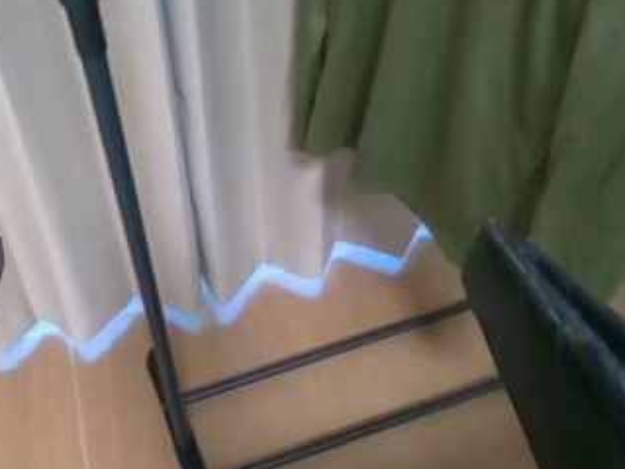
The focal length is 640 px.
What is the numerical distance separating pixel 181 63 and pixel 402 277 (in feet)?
2.180

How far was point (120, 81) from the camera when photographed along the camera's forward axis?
843 mm

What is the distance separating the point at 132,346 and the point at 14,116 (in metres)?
0.533

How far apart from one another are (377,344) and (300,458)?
26.6 cm

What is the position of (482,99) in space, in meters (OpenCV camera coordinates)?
(0.165, -0.134, 0.696)

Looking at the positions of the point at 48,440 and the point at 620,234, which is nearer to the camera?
the point at 620,234

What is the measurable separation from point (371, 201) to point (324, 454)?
1.512 feet

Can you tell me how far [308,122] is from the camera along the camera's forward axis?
892 mm

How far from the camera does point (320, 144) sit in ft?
2.945

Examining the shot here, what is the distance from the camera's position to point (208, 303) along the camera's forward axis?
1.207 meters

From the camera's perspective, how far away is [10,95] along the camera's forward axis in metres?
0.757

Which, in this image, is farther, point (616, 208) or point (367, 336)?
point (367, 336)

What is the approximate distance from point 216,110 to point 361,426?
0.571 m

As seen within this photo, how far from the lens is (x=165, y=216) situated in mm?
1013

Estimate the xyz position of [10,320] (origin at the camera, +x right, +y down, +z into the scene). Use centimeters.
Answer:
(-54.6, 15.5, 106.9)

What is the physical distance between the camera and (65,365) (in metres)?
1.125

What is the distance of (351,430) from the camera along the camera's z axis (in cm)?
107.7

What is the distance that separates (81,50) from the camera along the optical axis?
1.651 ft

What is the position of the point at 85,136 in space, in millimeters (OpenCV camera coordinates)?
(-333, -146, 902)

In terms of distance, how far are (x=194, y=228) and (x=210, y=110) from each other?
23.2cm
